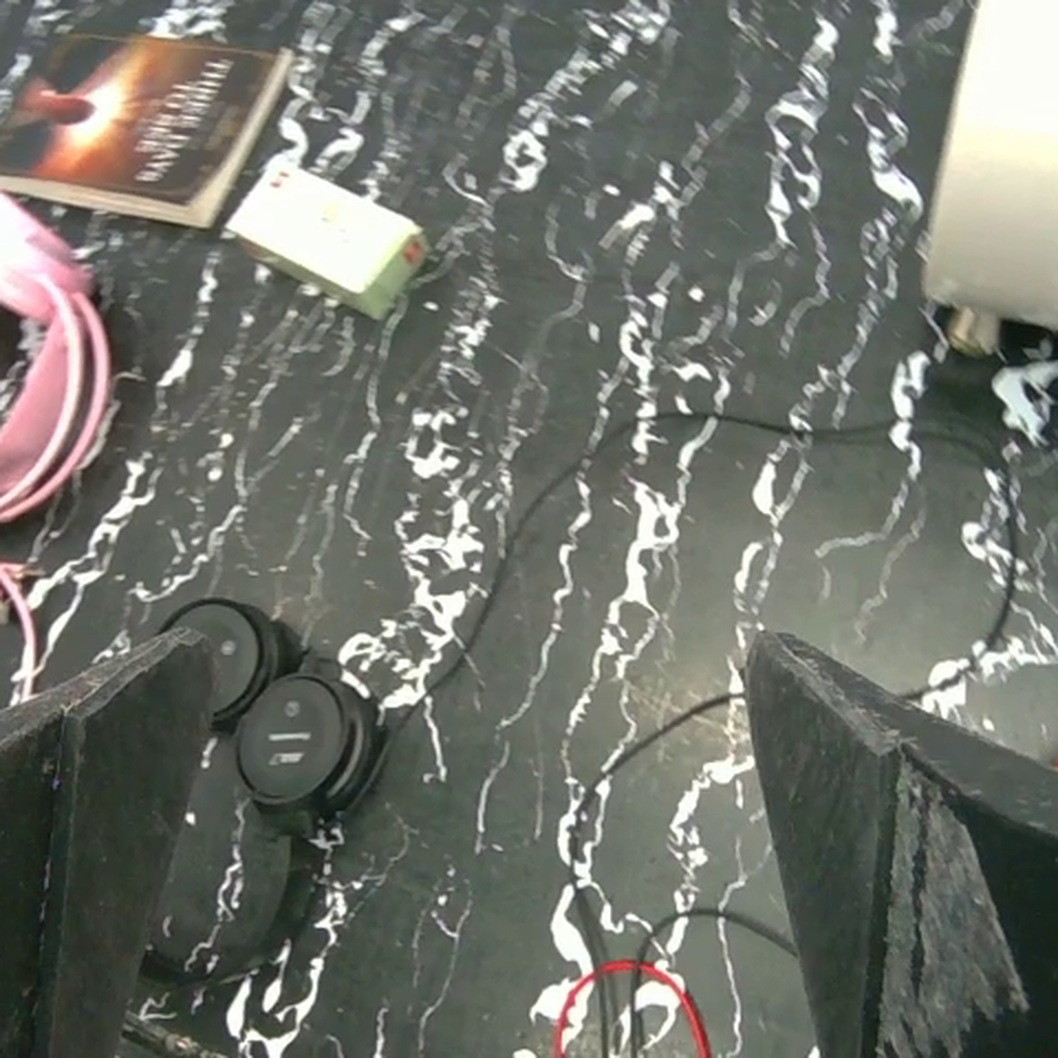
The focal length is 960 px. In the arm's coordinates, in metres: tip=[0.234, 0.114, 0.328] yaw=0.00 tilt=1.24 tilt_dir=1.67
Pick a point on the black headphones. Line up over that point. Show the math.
Black headphones: at (292, 761)
Spot straight below the gripper: (699, 806)
Error right in the image: about -0.187 m
Error up in the image: about 0.024 m
Image right, in the arm's axes = (cos(yaw), sin(yaw)) = (cos(0.00), sin(0.00)) = (1.000, 0.000)
Image up, in the arm's axes = (-sin(yaw), cos(yaw)) = (0.000, 1.000)
Move = error right * image right + error up * image up = -0.187 * (1.000, 0.000) + 0.024 * (0.000, 1.000) = (-0.187, 0.024) m
New position = tip + move = (0.234, 0.114) + (-0.187, 0.024) = (0.047, 0.138) m
Length of the move = sqrt((-0.187)^2 + 0.024^2) = 0.189 m
Lined up already (within 0.02 m)? 0.189 >= 0.02, so no
